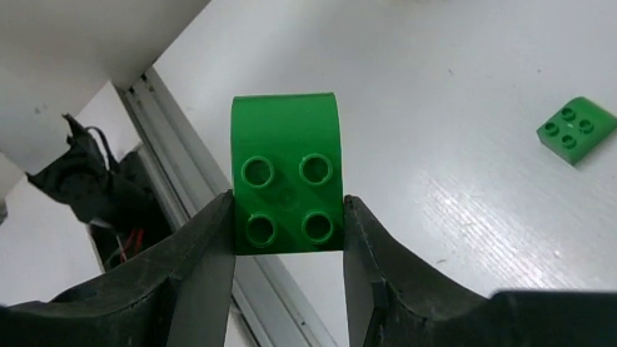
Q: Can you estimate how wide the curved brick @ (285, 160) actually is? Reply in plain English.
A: The real-world width of the curved brick @ (285, 160) is close to 3.2 cm.
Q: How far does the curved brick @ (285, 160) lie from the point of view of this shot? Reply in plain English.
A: In this image, the depth of the curved brick @ (285, 160) is roughly 14.2 cm.
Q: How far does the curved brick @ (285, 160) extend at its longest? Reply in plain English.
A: The actual length of the curved brick @ (285, 160) is close to 4.6 cm.
